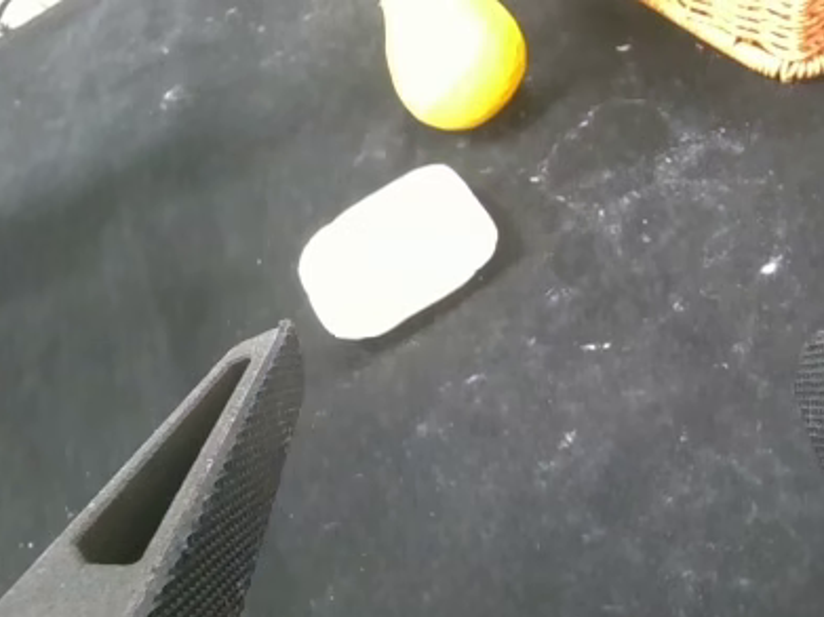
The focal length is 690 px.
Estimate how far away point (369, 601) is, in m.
0.246
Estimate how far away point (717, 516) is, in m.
0.225
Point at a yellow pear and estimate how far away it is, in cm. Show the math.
Position in the image: (454, 38)
Endpoints: (388, 65), (525, 65)
Size in pixels = 525 - 388 = 137 px
Physical size ≈ 6.8 cm
Distance from the camera = focal length × physical size / size in pixels = 690 × 6.8 / 137 = 34.2 cm
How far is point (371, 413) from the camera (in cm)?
28.6
